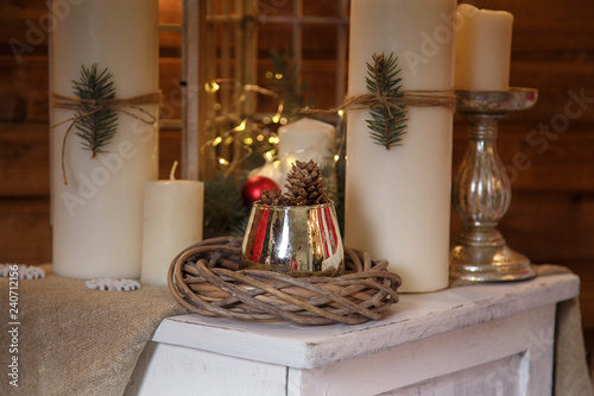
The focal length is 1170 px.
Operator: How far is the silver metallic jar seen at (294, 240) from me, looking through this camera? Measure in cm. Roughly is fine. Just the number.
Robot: 115
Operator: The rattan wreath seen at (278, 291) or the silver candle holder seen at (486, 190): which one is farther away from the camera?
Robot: silver candle holder
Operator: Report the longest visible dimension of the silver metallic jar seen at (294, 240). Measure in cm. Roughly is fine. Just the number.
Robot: 10
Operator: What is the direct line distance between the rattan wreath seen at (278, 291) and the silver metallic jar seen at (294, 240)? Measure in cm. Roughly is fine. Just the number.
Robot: 8
